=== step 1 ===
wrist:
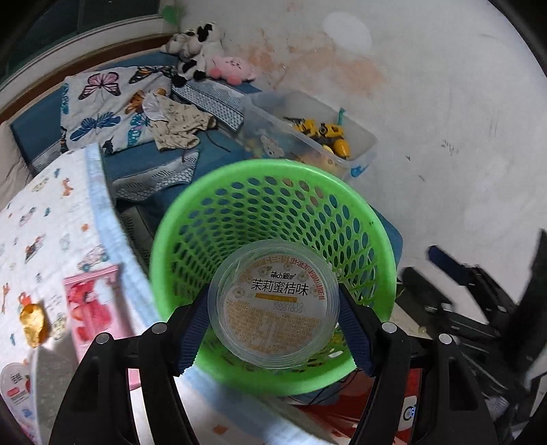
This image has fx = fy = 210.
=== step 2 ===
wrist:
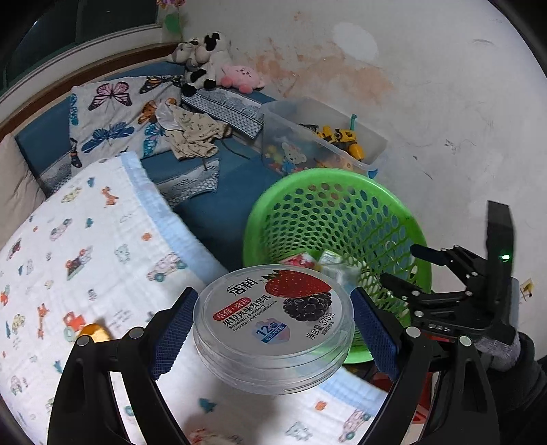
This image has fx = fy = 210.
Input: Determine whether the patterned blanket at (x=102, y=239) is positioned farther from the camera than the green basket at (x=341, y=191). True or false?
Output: False.
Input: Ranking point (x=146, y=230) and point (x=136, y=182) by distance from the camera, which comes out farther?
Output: Point (x=136, y=182).
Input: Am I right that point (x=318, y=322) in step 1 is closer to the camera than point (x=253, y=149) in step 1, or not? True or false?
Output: True.
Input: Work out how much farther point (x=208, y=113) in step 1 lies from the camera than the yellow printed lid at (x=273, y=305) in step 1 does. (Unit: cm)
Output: 69.3 cm.
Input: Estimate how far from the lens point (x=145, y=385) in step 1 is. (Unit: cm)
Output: 4.1 cm.
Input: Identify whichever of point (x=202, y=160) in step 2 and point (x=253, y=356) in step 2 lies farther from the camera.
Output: Point (x=202, y=160) in step 2.
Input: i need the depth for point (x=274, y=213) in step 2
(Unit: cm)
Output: 29.7 cm.
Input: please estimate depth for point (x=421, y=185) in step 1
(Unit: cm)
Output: 61.8 cm.
